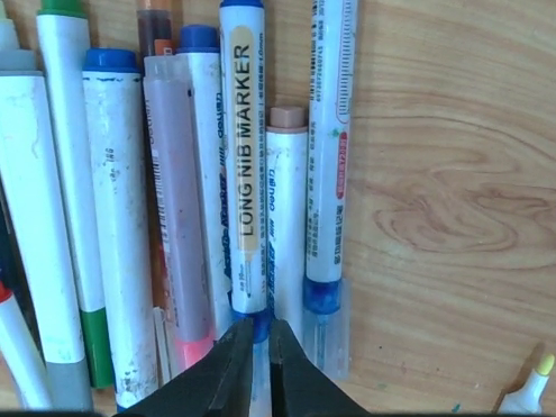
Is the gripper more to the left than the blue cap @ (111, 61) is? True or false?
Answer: false
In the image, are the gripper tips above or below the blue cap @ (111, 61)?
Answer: below
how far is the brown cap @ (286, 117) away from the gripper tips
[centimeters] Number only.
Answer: 6.3
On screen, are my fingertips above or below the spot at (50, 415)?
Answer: above
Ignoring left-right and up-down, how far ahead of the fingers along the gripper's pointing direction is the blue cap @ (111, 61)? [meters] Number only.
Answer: 0.042
